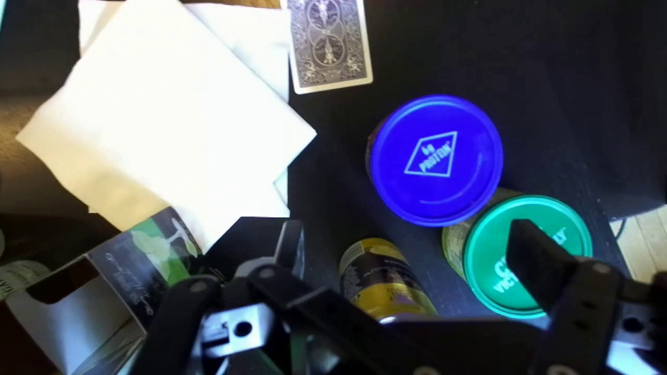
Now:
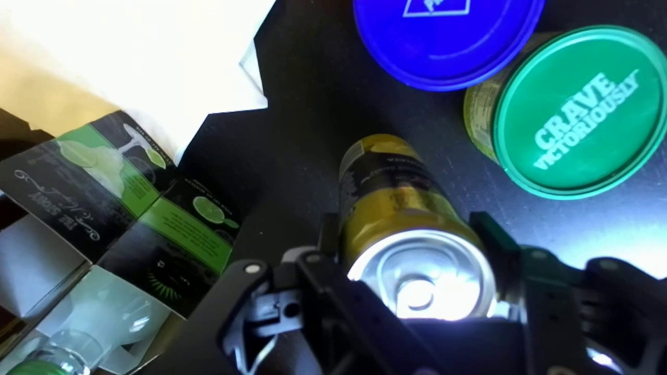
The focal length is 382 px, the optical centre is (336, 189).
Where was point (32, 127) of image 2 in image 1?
[91, 210]
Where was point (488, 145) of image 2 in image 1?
[460, 268]
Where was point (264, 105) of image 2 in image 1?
[287, 215]
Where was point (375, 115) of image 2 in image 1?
[373, 232]
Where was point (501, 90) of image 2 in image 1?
[471, 229]
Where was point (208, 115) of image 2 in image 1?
[240, 218]
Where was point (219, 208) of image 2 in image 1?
hidden
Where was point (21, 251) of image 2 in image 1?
[75, 317]
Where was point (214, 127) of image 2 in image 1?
[242, 227]
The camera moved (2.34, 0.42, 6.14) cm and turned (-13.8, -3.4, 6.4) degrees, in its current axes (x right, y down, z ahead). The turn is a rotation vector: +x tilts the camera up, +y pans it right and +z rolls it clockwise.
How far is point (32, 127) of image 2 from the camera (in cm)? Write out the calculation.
Same point in image 1: (91, 210)
Lens distortion: small
Without the rotation = (91, 210) rotated by (13.8, 3.4, -6.4) degrees = (119, 144)
Disparity in x = 119 - 32 = 87 px
Pixels from centre = 119 - 336 = -217 px
Depth = (focal length · move right - pixels from centre · move ahead) / disparity = (382 · 2.34 - (-217) · 6.14) / 87 = (893.88 - (-1332.38)) / 87 = 2226.26 / 87 = 25.6 cm
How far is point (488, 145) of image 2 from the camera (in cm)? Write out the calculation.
Same point in image 1: (460, 268)
Lens distortion: small
Without the rotation = (460, 268) rotated by (13.8, 3.4, -6.4) degrees = (486, 160)
Disparity in y = 160 - 145 = 15 px
Pixels from centre = 160 - 189 = -29 px
Depth = (focal length · move down - pixels from centre · move ahead) / disparity = (382 · 0.42 - (-29) · 6.14) / 15 = (160.44 - (-178.06)) / 15 = 338.5 / 15 = 22.6 cm
